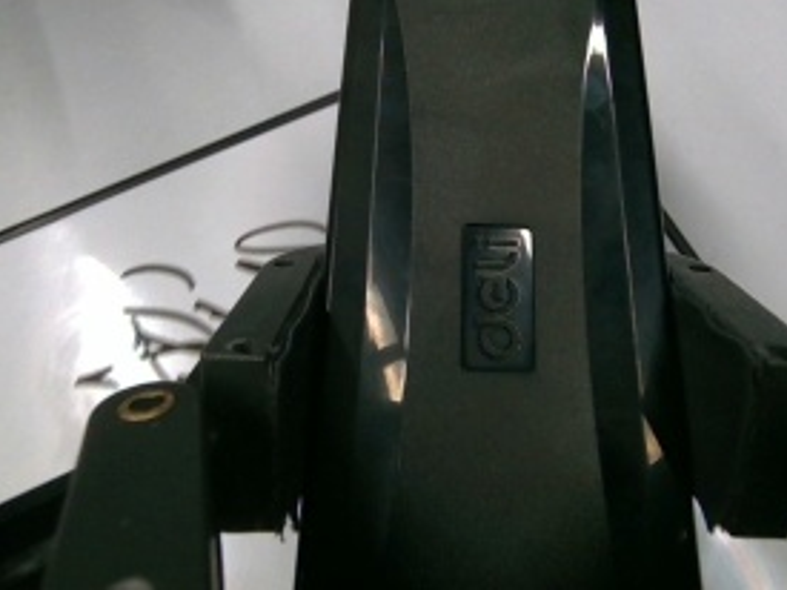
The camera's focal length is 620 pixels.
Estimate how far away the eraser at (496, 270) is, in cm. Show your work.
True span ≈ 4.3 cm
Edge pixels: (330, 270), (662, 270)
Apparent span = 662 - 330 = 332 px
Distance = focal length · true span / apparent span = 620 · 4.3 / 332 = 8.0 cm
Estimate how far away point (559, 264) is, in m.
0.079
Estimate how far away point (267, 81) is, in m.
0.168
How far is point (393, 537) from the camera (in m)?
0.071
